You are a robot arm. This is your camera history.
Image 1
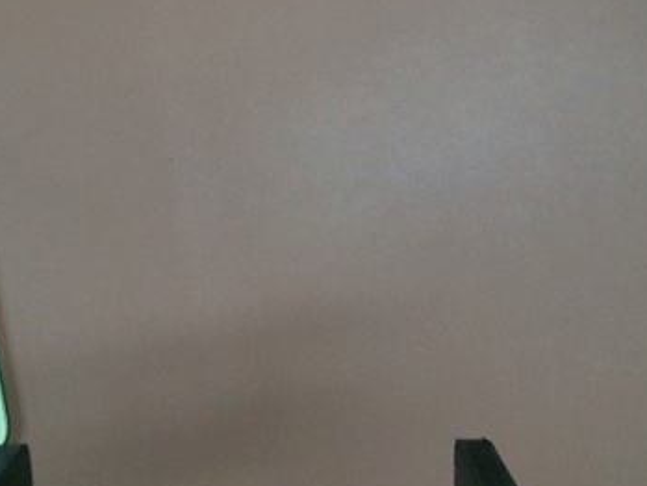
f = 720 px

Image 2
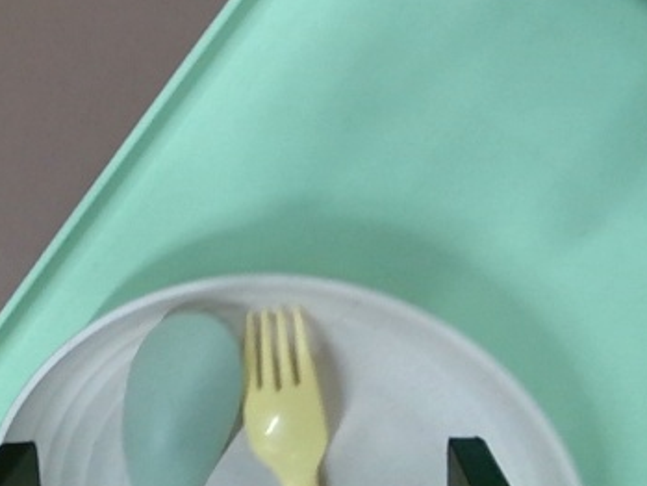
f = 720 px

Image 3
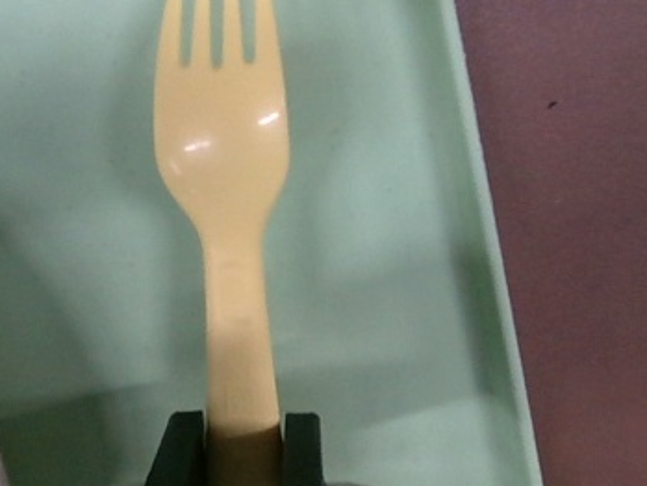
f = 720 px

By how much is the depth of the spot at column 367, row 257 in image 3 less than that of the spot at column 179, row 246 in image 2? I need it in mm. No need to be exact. 67 millimetres
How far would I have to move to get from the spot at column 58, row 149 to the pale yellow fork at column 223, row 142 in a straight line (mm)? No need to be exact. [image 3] 39 millimetres
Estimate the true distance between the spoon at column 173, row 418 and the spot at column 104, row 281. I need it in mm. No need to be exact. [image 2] 55 millimetres
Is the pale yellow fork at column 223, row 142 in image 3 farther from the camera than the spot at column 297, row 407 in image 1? no
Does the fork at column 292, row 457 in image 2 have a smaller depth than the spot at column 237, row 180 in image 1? yes
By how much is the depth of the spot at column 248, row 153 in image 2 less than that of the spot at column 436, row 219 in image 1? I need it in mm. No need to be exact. 411 millimetres
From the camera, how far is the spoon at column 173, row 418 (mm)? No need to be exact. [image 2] 222 millimetres
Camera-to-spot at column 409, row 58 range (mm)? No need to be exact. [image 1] 635 millimetres
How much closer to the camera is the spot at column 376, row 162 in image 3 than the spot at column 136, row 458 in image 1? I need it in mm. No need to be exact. 494 millimetres
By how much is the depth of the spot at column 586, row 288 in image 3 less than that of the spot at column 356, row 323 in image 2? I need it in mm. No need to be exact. 52 millimetres
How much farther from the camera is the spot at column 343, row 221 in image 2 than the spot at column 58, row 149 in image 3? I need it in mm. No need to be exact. 78 millimetres
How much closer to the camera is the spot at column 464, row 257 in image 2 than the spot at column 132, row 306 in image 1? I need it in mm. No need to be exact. 419 millimetres
